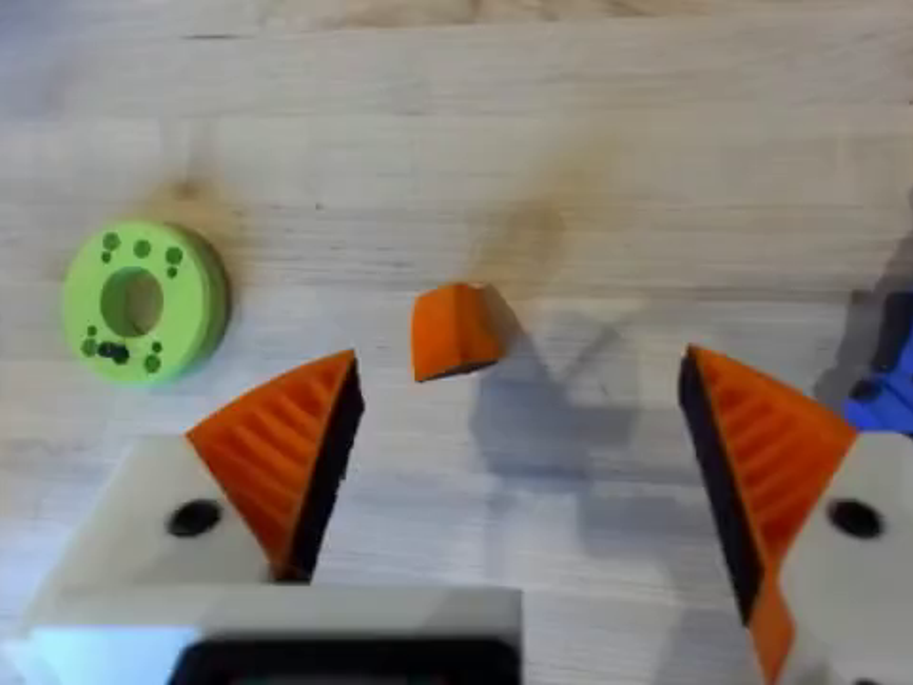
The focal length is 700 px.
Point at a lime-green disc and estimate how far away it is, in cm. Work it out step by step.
Location: (145, 257)
Opposite edges: (63, 302), (227, 302)
Apparent span = 227 - 63 = 164 px
Physical span ≈ 9.2 cm
Distance = focal length * physical span / apparent span = 700 * 9.2 / 164 = 39.3 cm
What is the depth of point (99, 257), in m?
0.37
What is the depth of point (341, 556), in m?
0.36
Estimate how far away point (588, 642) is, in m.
0.34
